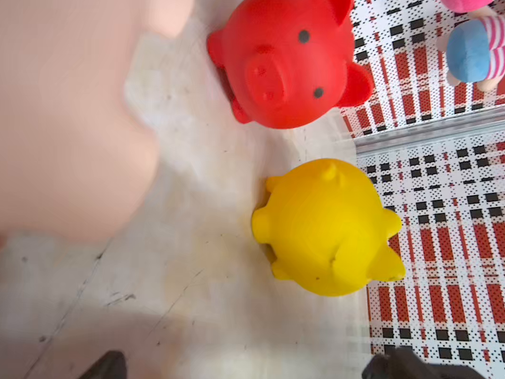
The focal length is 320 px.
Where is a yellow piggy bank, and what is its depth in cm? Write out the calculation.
Location: (325, 224)
Endpoints: (309, 162), (345, 294)
Span in pixels = sqrt((345 - 309)^2 + (294 - 162)^2) = 137 px
True span: about 10.8 cm
Distance from the camera = focal length * true span / span in pixels = 320 * 10.8 / 137 = 25.2 cm
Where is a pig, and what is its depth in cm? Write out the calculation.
Location: (281, 49)
Endpoints: (220, 67), (353, 40)
Span in pixels = sqrt((353 - 220)^2 + (67 - 40)^2) = 136 px
True span: about 9.8 cm
Distance from the camera = focal length * true span / span in pixels = 320 * 9.8 / 136 = 23.1 cm
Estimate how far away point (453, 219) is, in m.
0.72
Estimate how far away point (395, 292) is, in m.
0.72
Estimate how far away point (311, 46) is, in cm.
21.3
